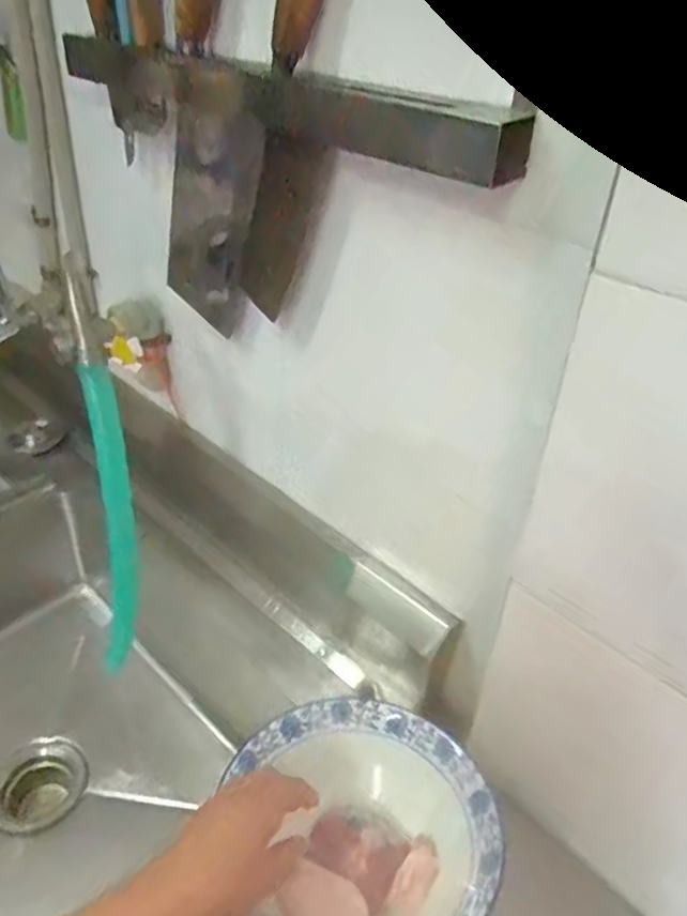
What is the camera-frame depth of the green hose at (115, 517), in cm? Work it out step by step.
Opposite edges: (97, 363), (127, 656)
Physical size across the line of sight ≈ 26.0 cm
Apparent size = √((127 - 97)² + (656 - 363)²) = 295 px
Focal length ≈ 680 px
Depth = focal length × physical size / apparent size = 680 × 26.0 / 295 = 59.9 cm
